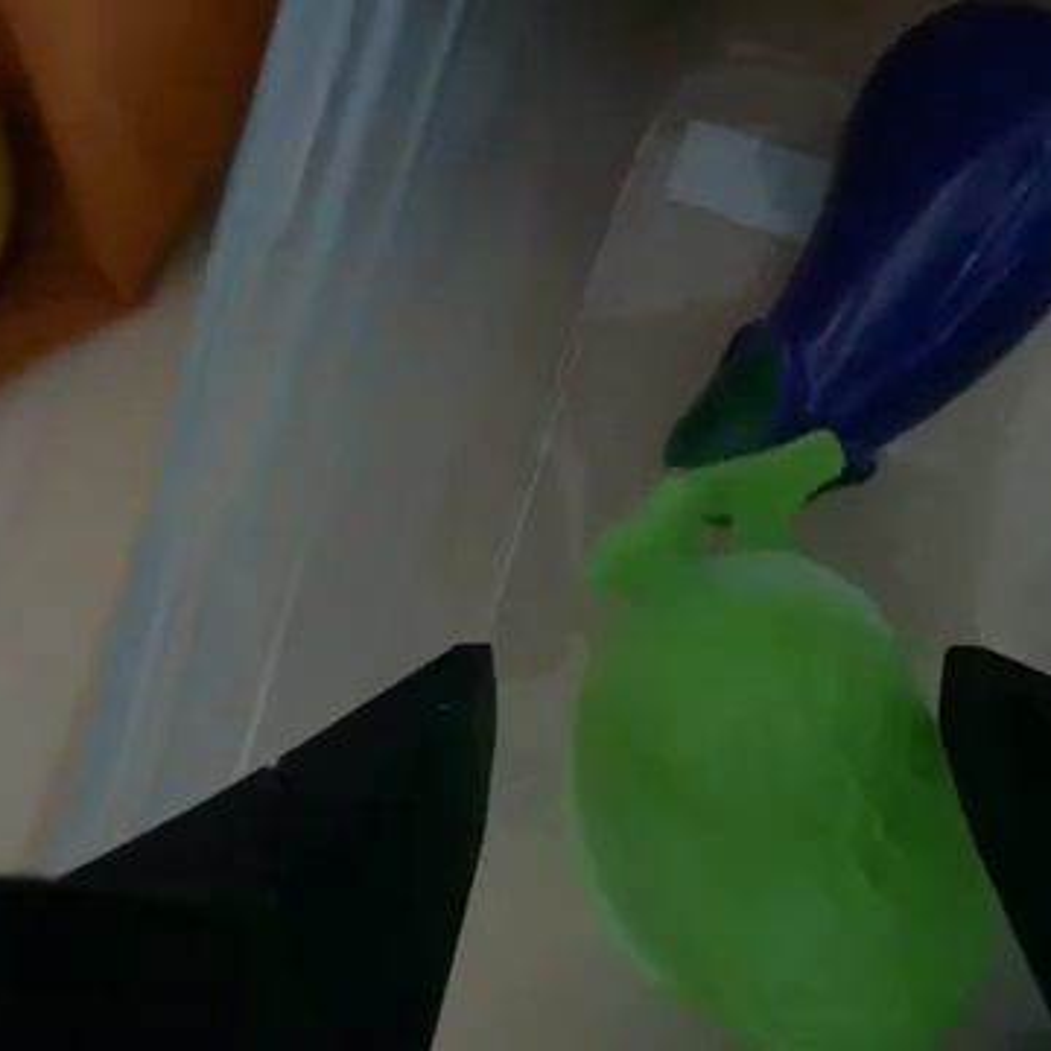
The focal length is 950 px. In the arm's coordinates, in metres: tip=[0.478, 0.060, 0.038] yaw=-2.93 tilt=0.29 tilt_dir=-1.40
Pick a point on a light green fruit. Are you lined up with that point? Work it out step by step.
Light green fruit: pixel (763, 760)
Spot straight below the gripper: (724, 699)
Offset right in the image ≈ 0.005 m
Offset up in the image ≈ -0.007 m
Image right, in the arm's axes = (cos(yaw), sin(yaw)) = (cos(-2.93), sin(-2.93)) = (-0.978, -0.210)
Image up, in the arm's axes = (-sin(yaw), cos(yaw)) = (0.210, -0.978)
Move = offset right × image right + offset up × image up = 0.005 × (-0.978, -0.210) + (-0.007) × (0.210, -0.978) = (-0.006, 0.006) m
New position = tip + move = (0.478, 0.060) + (-0.006, 0.006) = (0.472, 0.066) m
Length of the move = √((-0.006)² + 0.006²) = 0.008 m
Lined up (within 0.02 m)? 0.008 < 0.02, so yes
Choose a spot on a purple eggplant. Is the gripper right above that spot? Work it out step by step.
Purple eggplant: pixel (953, 217)
Spot straight below the gripper: (724, 699)
Offset right in the image ≈ 0.027 m
Offset up in the image ≈ 0.056 m
Image right, in the arm's axes = (cos(yaw), sin(yaw)) = (cos(-2.93), sin(-2.93)) = (-0.978, -0.210)
Image up, in the arm's axes = (-sin(yaw), cos(yaw)) = (0.210, -0.978)
Move = offset right × image right + offset up × image up = 0.027 × (-0.978, -0.210) + 0.056 × (0.210, -0.978) = (-0.015, -0.060) m
New position = tip + move = (0.478, 0.060) + (-0.015, -0.060) = (0.463, 0.000) m
Length of the move = √((-0.015)² + (-0.060)²) = 0.062 m
Lined up (within 0.02 m)? 0.062 ≥ 0.02, so no
